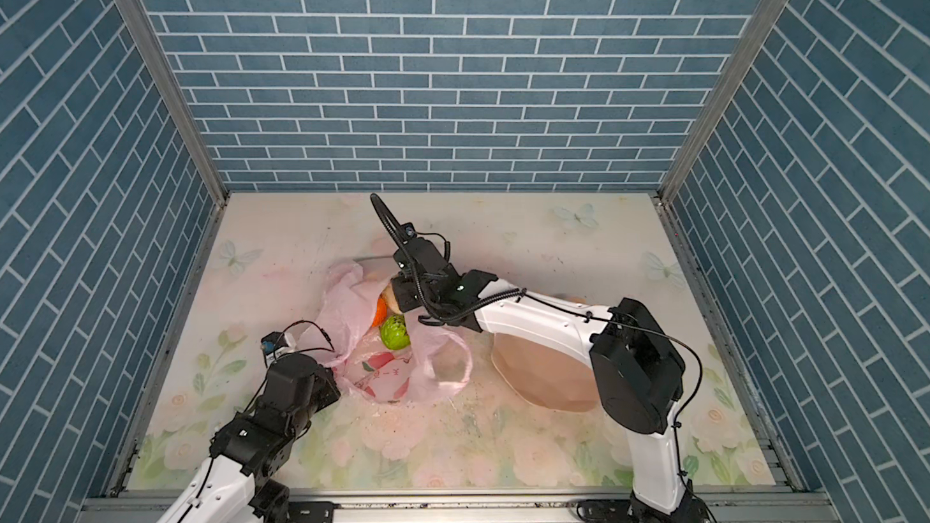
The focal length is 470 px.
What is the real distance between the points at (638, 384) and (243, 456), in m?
0.47
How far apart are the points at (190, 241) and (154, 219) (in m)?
0.17
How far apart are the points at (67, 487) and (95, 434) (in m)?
0.09
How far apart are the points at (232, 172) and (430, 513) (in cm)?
92.3
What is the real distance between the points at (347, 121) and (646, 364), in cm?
82.3
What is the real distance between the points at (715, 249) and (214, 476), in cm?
108.5
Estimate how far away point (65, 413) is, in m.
0.73
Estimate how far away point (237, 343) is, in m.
0.95
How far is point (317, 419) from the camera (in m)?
0.87
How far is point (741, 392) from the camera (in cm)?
92.4
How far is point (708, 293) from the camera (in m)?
1.10
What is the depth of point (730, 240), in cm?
103.1
